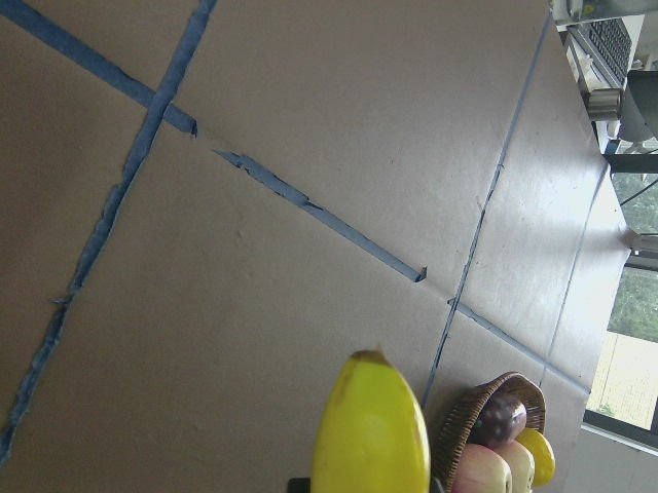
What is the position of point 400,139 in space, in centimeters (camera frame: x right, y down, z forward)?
(6.2, -9.6, 41.7)

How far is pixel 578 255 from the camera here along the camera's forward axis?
87.1 centimetres

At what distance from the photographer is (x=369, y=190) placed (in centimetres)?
39.5

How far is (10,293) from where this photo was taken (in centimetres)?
21.5

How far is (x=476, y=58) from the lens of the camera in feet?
1.61

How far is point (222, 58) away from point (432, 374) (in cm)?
39.2

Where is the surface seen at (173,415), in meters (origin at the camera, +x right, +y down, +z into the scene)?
(-0.094, 0.101, 0.289)

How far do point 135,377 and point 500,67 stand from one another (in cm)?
48.5

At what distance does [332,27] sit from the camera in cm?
33.7

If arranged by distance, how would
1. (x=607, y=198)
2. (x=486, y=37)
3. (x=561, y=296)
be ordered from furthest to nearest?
(x=607, y=198) → (x=561, y=296) → (x=486, y=37)

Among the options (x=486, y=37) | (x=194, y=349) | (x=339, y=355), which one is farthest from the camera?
(x=486, y=37)

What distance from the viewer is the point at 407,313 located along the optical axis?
0.47 m

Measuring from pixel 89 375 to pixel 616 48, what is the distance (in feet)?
4.33

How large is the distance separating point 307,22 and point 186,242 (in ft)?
0.55

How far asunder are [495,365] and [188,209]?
52.1cm

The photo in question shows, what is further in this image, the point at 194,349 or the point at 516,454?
the point at 516,454

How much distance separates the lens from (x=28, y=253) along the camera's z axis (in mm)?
218

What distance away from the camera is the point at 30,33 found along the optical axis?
0.21 meters

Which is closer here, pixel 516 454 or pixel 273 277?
pixel 273 277

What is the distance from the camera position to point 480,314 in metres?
0.60

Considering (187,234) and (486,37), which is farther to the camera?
(486,37)

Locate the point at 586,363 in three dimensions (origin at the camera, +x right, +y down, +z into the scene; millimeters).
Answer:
(563, 250, 1046)

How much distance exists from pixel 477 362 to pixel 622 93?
0.60 m
